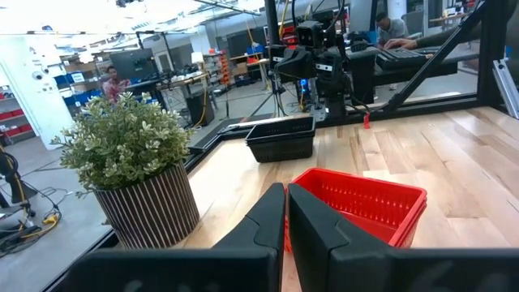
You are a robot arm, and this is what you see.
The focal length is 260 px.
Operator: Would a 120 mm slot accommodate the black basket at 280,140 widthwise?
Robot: Yes
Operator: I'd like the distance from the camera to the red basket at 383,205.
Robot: 313 mm
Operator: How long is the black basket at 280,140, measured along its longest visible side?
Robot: 140 mm
